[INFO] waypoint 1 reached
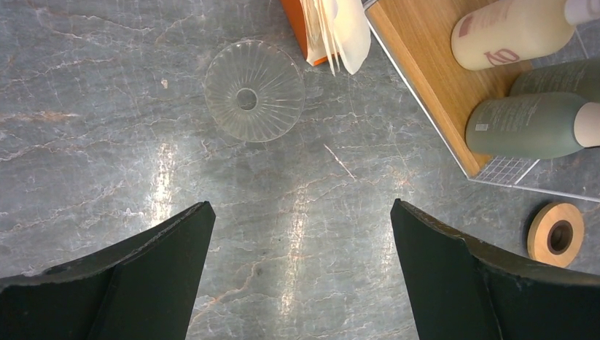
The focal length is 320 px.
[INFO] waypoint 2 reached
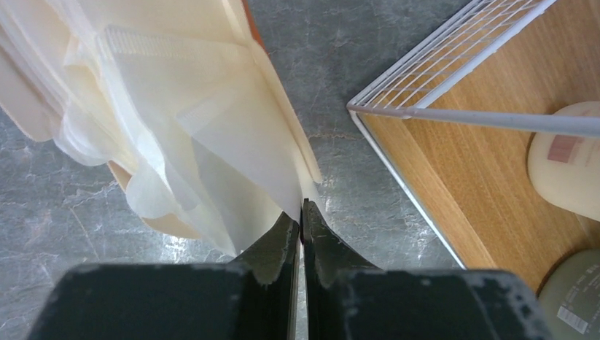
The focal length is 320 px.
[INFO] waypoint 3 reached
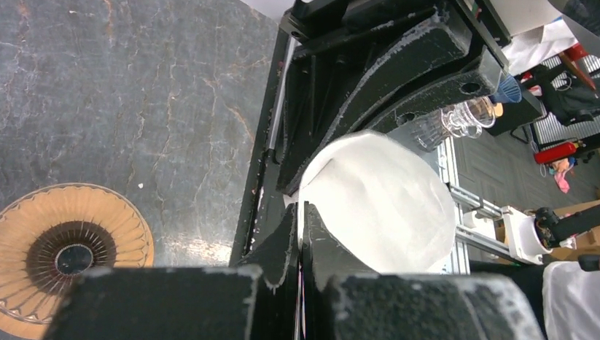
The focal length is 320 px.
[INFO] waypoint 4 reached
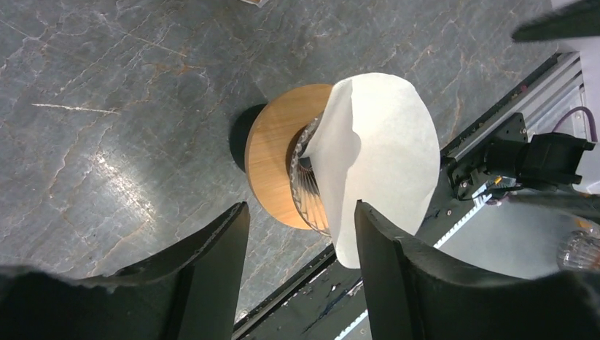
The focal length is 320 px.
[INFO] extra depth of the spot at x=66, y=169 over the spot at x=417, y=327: 23.9 centimeters
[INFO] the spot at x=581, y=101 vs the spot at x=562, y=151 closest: The spot at x=562, y=151
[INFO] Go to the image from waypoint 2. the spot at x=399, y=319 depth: 3.0 centimeters
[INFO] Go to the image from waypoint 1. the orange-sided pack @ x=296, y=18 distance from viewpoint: 34.1 centimeters
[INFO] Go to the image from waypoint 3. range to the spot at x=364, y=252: 14.9 centimeters
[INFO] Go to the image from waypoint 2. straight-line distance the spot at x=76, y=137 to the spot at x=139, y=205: 2.8 centimeters
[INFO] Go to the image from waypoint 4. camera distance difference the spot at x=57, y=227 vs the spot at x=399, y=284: 23.3 centimeters
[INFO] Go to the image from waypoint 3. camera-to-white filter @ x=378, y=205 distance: 15.1 centimeters
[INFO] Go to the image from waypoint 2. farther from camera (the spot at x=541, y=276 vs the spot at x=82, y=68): The spot at x=541, y=276
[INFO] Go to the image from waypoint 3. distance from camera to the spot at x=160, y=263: 42.3 centimeters
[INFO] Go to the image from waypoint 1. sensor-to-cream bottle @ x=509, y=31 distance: 34.6 centimeters
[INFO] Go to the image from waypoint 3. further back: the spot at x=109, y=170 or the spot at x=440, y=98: The spot at x=109, y=170
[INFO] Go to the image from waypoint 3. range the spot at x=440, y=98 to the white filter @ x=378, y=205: 5.8 centimeters
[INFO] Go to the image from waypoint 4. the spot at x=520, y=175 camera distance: 48.0 centimeters
